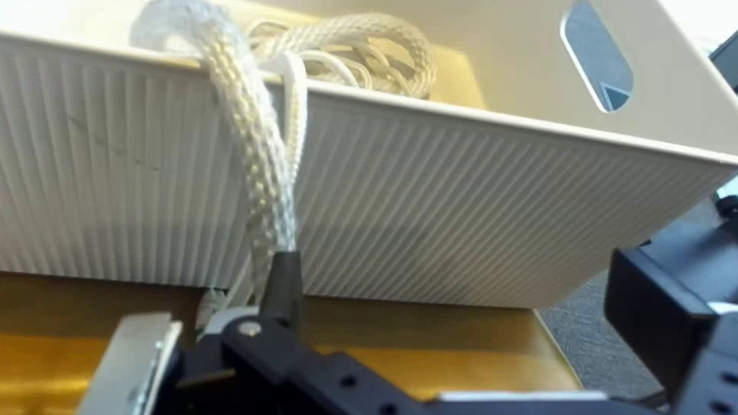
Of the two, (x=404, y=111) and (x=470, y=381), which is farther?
(x=470, y=381)

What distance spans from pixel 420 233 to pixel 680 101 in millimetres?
174

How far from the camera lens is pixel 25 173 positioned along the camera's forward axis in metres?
0.22

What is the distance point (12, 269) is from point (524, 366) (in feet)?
0.94

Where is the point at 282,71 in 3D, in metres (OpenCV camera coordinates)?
(-0.029, -0.045, 0.186)

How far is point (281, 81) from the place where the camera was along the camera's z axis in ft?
0.61

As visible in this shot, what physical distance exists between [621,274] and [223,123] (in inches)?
5.41

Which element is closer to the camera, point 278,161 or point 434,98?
point 278,161

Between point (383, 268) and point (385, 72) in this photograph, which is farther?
point (385, 72)

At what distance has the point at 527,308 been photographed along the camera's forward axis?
0.37m

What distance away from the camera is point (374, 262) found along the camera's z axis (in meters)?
0.29

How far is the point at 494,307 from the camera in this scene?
365mm

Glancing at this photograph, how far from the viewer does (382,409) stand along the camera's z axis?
0.09 metres

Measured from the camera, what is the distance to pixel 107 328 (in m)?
0.27

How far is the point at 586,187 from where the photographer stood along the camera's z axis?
0.26m

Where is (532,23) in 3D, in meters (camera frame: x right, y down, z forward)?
(0.133, -0.150, 0.464)

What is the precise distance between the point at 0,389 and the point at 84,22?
26.9 centimetres
